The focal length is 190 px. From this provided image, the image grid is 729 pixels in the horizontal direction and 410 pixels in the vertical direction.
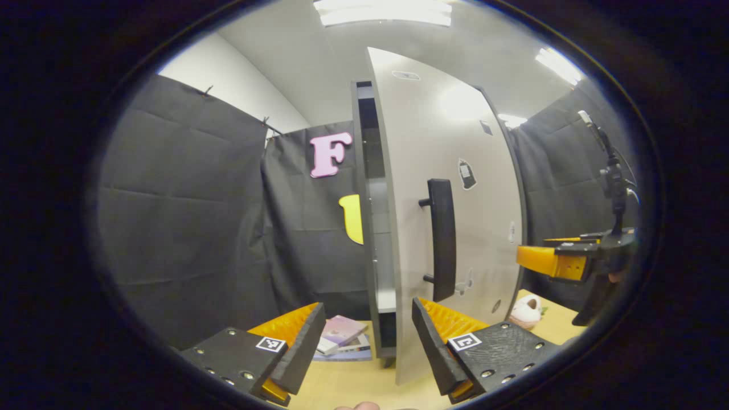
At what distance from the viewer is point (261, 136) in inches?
45.87

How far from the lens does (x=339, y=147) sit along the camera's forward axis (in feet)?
3.74

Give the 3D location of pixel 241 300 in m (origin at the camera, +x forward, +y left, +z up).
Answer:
(0.733, 0.696, -0.596)

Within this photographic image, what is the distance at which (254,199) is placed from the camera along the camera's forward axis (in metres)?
1.04

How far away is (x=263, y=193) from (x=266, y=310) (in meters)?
0.90

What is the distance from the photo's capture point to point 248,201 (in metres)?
0.98

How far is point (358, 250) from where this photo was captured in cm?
101.2

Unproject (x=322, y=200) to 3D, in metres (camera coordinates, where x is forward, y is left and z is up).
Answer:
(1.089, 0.254, 0.054)

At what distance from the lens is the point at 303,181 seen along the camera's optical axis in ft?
3.67

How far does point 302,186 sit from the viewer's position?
111.3 centimetres

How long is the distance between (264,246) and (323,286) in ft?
1.55

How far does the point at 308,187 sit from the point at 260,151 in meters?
0.54

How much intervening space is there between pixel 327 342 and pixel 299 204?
0.89m

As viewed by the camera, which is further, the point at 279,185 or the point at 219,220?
the point at 279,185

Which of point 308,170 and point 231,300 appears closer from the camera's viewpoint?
point 231,300

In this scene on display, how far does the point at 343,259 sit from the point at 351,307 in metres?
0.34

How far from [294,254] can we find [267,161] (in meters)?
0.77

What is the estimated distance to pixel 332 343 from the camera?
47.4cm

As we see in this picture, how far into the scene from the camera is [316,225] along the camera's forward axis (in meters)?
1.06

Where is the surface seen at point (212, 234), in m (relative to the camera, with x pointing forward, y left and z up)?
(0.698, 0.791, -0.160)
